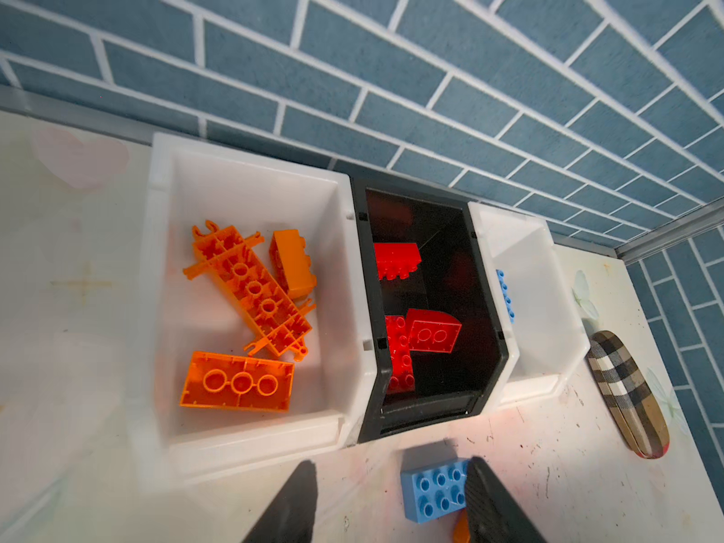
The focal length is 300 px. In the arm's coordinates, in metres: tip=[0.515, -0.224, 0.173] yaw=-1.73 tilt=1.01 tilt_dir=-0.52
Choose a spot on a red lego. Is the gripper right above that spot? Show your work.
Red lego: at (432, 326)
Where the gripper would land: (296, 456)
Error right in the image ≈ 0.111 m
Error up in the image ≈ 0.097 m
Image right, in the arm's axes = (cos(yaw), sin(yaw)) = (cos(-1.73), sin(-1.73)) = (-0.159, -0.987)
Image up, in the arm's axes = (-sin(yaw), cos(yaw)) = (0.987, -0.159)
Move = error right × image right + error up × image up = 0.111 × (-0.159, -0.987) + 0.097 × (0.987, -0.159) = (0.078, -0.125) m
Goal = tip + move = (0.515, -0.224) + (0.078, -0.125) = (0.593, -0.349) m
Distance to move = √(0.078² + (-0.125)²) = 0.147 m
Lined up (within 0.02 m)? 0.147 ≥ 0.02, so no
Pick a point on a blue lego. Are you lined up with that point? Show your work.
Blue lego: at (432, 485)
Where the gripper would land: (296, 456)
Error right in the image ≈ 0.113 m
Error up in the image ≈ -0.021 m
Image right, in the arm's axes = (cos(yaw), sin(yaw)) = (cos(-1.73), sin(-1.73)) = (-0.159, -0.987)
Image up, in the arm's axes = (-sin(yaw), cos(yaw)) = (0.987, -0.159)
Move = error right × image right + error up × image up = 0.113 × (-0.159, -0.987) + (-0.021) × (0.987, -0.159) = (-0.039, -0.108) m
Goal = tip + move = (0.515, -0.224) + (-0.039, -0.108) = (0.476, -0.332) m
Distance to move = √((-0.039)² + (-0.108)²) = 0.115 m
Lined up (within 0.02 m)? 0.115 ≥ 0.02, so no
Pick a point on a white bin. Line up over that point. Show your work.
White bin: at (263, 195)
Where the gripper would land: (296, 456)
Error right in the image ≈ -0.050 m
Error up in the image ≈ 0.159 m
Image right, in the arm's axes = (cos(yaw), sin(yaw)) = (cos(-1.73), sin(-1.73)) = (-0.159, -0.987)
Image up, in the arm's axes = (-sin(yaw), cos(yaw)) = (0.987, -0.159)
Move = error right × image right + error up × image up = -0.050 × (-0.159, -0.987) + 0.159 × (0.987, -0.159) = (0.165, 0.024) m
Goal = tip + move = (0.515, -0.224) + (0.165, 0.024) = (0.680, -0.200) m
Distance to move = √(0.165² + 0.024²) = 0.167 m
Lined up already (within 0.02 m)? 0.167 ≥ 0.02, so no
